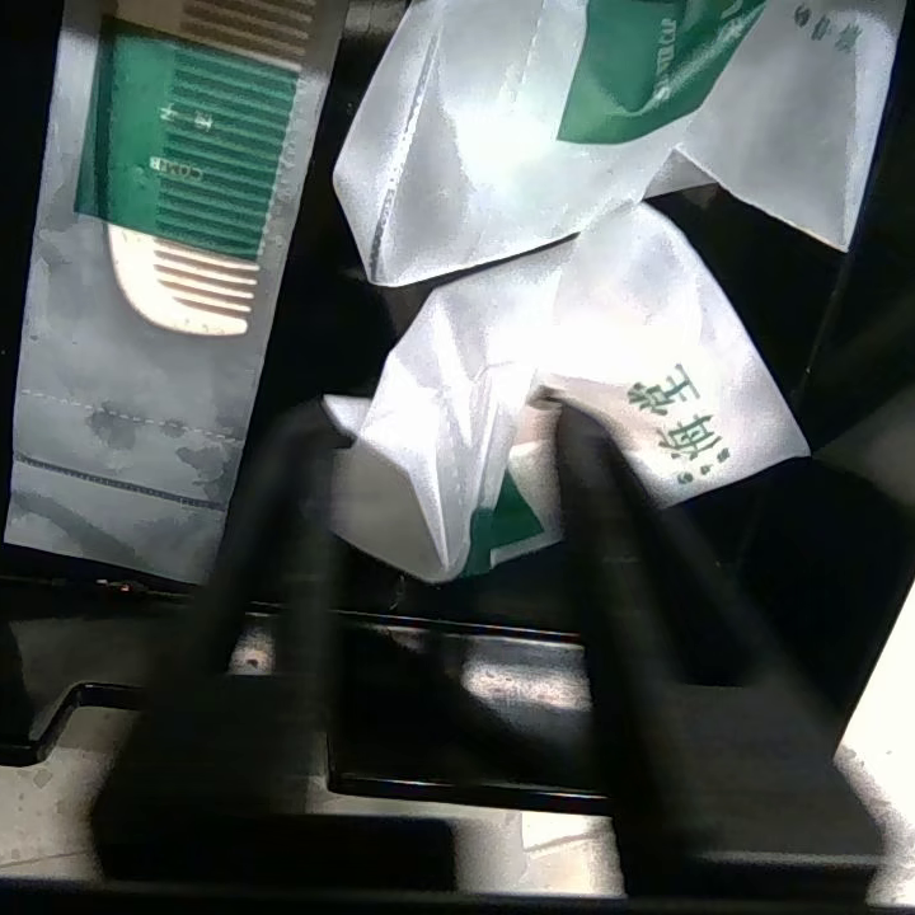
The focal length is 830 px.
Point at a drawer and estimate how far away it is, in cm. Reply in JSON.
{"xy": [910, 256], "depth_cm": 11.9}
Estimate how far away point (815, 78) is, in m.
0.106
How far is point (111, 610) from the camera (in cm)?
15.5
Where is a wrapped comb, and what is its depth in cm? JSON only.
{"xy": [162, 256], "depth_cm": 13.2}
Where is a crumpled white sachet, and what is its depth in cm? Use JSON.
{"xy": [428, 470], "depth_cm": 11.4}
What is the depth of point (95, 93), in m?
0.124
